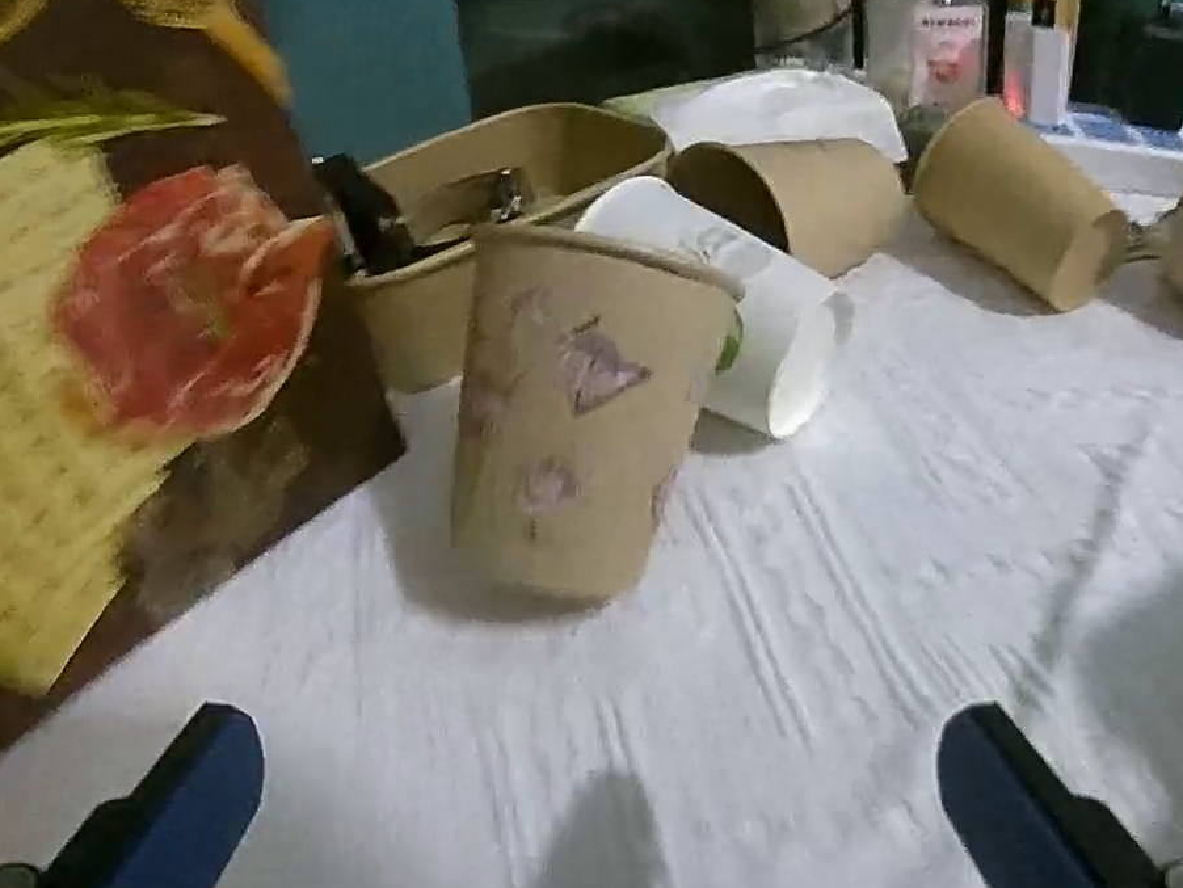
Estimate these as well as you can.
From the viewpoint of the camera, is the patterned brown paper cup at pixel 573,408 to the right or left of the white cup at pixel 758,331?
Left
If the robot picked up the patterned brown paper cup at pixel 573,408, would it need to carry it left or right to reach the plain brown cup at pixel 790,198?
Right
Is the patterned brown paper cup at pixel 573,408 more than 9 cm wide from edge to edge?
No
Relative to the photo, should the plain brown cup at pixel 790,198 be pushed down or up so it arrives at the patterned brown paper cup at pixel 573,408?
Down
